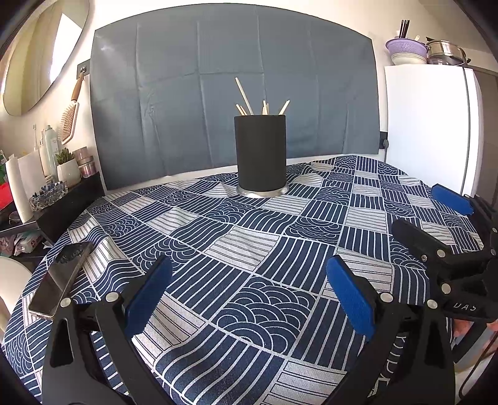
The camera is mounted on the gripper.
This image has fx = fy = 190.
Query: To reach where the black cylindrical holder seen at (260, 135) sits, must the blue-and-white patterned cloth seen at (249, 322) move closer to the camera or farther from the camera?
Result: farther
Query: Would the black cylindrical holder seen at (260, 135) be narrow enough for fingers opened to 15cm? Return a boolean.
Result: true
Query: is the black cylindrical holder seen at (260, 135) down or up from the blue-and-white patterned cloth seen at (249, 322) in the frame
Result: up
